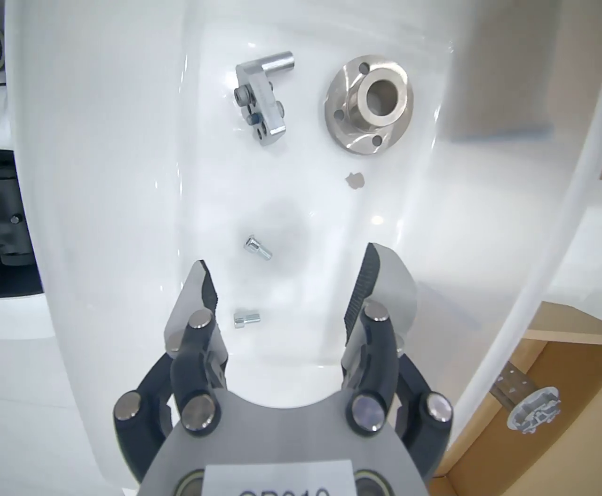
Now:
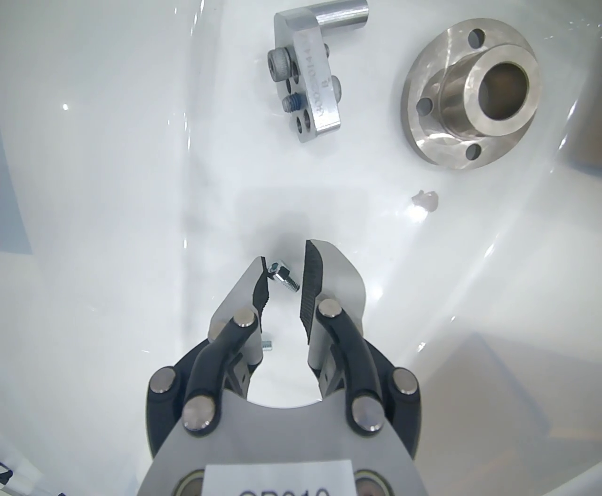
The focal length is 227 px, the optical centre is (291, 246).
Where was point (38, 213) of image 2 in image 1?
[47, 222]
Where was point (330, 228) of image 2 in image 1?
[292, 208]
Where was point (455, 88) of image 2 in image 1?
[354, 101]
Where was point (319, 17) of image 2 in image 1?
[263, 65]
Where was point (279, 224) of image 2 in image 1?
[253, 209]
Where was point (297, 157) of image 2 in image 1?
[261, 157]
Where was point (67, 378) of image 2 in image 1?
[62, 393]
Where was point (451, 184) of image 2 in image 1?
[370, 165]
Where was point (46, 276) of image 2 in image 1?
[49, 282]
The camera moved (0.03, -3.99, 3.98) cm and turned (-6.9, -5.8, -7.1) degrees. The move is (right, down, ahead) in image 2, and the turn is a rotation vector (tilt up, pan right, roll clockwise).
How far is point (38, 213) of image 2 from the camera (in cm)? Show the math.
Match in image 1: (47, 222)
Lens distortion: too large to triangulate
Depth ≈ 14.1 cm
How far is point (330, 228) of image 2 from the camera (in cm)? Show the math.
Match in image 1: (292, 208)
Lens distortion: small
With the camera's turn undone = (292, 208) rotated by (6.9, 5.8, 7.1) degrees = (322, 181)
Shift in y = 181 − 228 = -47 px
Pixels from centre = 181 − 246 = -65 px
Depth = (focal length × move down − pixels from centre × move ahead) / shift = (227 × (-3.99) − (-65) × 3.98) / (-47) = (-905.73 − (-258.7)) / (-47) = -647.03 / (-47) = 13.8 cm
